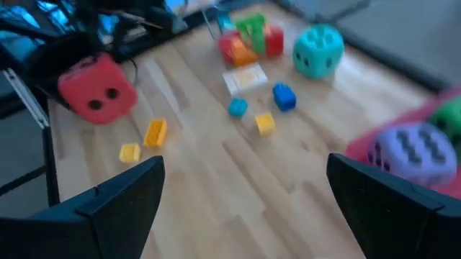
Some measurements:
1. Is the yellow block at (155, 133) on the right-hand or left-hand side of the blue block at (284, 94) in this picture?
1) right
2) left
2
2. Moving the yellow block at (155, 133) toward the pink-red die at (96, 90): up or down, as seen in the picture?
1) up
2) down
1
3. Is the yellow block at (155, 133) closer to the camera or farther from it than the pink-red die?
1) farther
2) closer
1
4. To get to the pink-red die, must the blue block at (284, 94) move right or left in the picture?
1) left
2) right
1
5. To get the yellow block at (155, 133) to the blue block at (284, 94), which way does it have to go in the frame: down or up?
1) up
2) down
1
